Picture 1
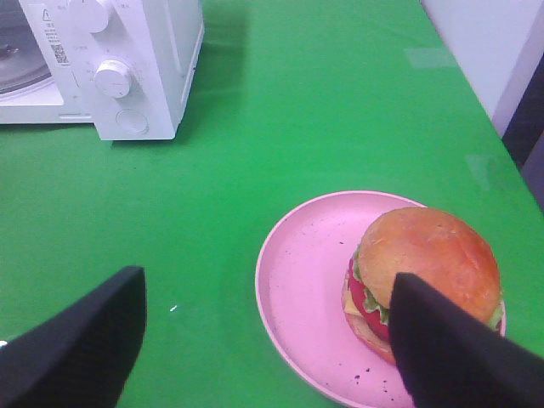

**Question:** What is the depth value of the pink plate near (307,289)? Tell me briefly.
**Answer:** Maybe 39.7 cm.

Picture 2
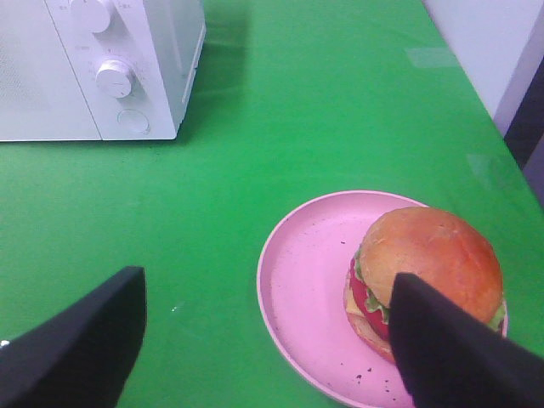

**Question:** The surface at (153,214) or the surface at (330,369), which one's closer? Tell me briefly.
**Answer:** The surface at (330,369), by the look of it.

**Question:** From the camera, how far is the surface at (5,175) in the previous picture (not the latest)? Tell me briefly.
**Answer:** Maybe 50.9 cm.

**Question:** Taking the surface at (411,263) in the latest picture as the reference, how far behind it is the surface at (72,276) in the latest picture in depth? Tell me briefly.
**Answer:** Just about 10.8 cm.

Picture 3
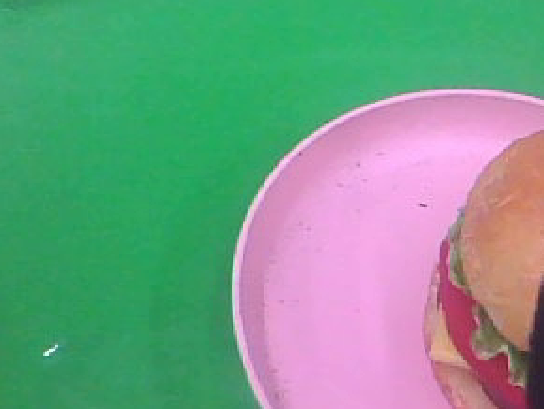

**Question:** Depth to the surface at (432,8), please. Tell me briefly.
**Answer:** The camera is 51.1 cm from the surface at (432,8).

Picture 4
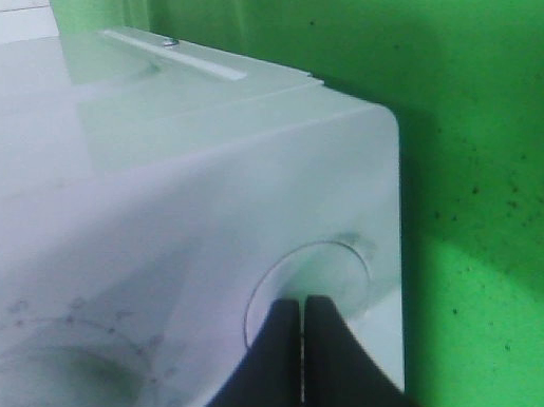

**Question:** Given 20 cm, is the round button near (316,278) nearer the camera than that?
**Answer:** yes

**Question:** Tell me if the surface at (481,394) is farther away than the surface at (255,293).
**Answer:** yes

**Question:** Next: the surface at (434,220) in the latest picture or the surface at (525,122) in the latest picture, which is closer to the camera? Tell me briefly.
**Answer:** It's the surface at (525,122) in the latest picture.

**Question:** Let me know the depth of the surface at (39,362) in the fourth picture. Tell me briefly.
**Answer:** It's 9.6 cm away.

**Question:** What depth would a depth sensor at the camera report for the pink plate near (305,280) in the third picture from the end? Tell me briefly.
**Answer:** 40.3 cm or so.

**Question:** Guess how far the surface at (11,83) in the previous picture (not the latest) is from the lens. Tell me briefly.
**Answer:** Its depth is about 48.5 cm.

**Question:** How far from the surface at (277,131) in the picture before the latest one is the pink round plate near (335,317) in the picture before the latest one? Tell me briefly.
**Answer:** 10.5 cm or so.

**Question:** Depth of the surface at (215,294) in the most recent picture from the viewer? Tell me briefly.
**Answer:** The camera is 11.0 cm from the surface at (215,294) in the most recent picture.

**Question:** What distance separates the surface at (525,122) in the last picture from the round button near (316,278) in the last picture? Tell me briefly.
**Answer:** ~5.6 cm

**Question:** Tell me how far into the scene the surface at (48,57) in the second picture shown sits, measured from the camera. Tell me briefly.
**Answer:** Roughly 44.0 cm from the viewpoint.

